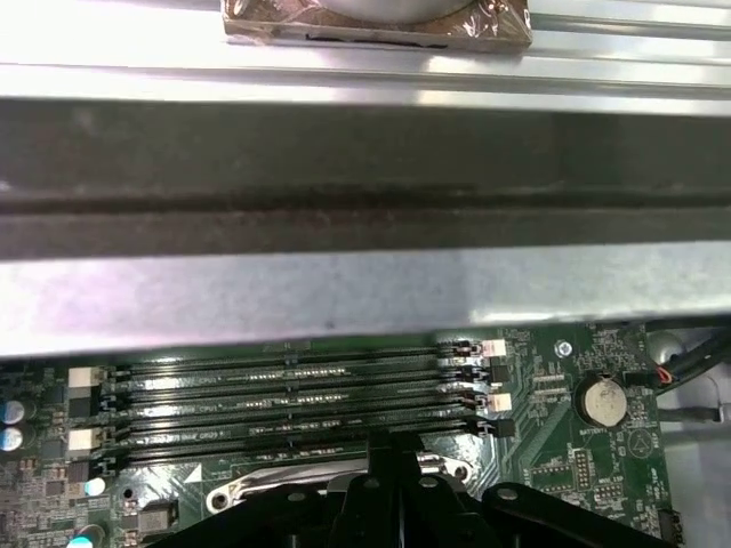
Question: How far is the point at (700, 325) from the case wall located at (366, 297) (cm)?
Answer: 25.8 cm

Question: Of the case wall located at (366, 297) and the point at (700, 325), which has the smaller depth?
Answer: the case wall located at (366, 297)

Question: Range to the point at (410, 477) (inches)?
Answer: 4.6 in

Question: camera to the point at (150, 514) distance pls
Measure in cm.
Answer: 15.6 cm

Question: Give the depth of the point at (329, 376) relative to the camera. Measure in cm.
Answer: 17.9 cm

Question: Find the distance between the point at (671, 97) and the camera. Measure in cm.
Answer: 25.8 cm

